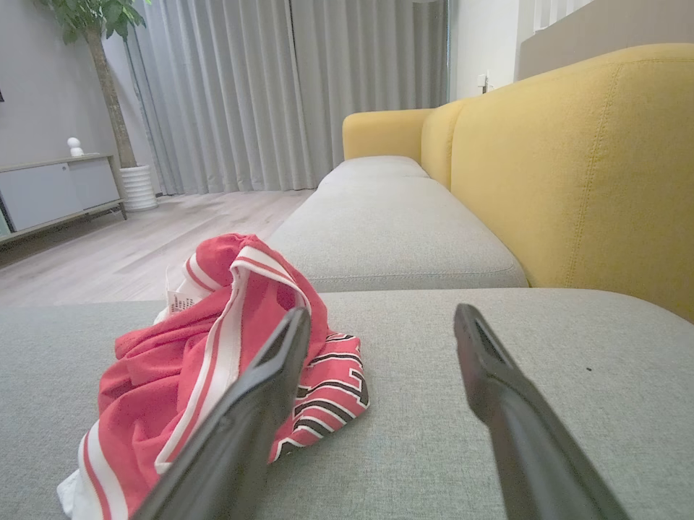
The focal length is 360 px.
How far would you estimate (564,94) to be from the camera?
59.0cm

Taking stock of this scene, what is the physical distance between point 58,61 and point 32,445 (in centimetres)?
355.2

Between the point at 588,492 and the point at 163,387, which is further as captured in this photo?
the point at 163,387

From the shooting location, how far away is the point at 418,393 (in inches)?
10.42

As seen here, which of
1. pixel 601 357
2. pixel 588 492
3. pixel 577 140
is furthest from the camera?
pixel 577 140

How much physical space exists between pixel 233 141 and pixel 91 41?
1276mm

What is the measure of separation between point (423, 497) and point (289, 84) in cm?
386.9

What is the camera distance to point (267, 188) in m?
3.903

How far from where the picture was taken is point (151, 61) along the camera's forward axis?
3.617 meters

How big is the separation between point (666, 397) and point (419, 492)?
8.36 inches

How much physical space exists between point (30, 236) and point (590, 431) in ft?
11.169

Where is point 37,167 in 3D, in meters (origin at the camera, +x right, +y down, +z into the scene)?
(-1.805, -0.537, 2.221)

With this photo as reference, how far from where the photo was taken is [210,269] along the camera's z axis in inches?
10.06

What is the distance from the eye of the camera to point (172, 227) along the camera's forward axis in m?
2.617

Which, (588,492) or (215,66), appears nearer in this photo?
(588,492)

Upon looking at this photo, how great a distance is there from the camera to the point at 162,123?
12.451 ft

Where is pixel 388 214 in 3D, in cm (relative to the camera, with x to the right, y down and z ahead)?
(10.4, -11.1, 88.9)

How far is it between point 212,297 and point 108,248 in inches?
92.72

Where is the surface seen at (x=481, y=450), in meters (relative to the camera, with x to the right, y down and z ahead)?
(0.087, 0.123, 0.215)

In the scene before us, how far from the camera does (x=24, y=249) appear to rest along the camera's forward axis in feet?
7.759

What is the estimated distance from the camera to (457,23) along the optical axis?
284.8 cm

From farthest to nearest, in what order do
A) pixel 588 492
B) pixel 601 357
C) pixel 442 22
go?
1. pixel 442 22
2. pixel 601 357
3. pixel 588 492
